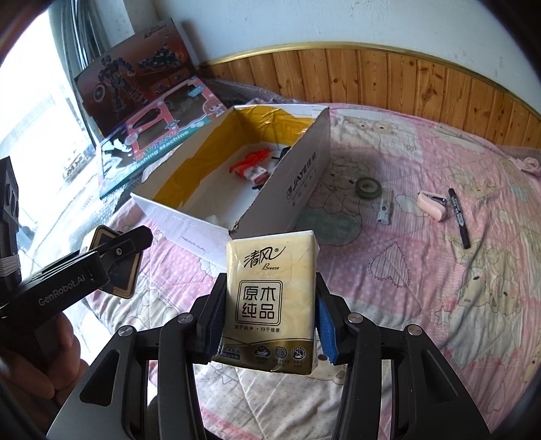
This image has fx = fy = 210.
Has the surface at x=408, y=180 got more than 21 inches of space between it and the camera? no
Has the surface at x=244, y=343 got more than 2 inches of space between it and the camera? yes
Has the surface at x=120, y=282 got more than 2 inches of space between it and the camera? yes
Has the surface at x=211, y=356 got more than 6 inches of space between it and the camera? no
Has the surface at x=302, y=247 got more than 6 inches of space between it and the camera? no
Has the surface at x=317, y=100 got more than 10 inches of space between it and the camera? yes
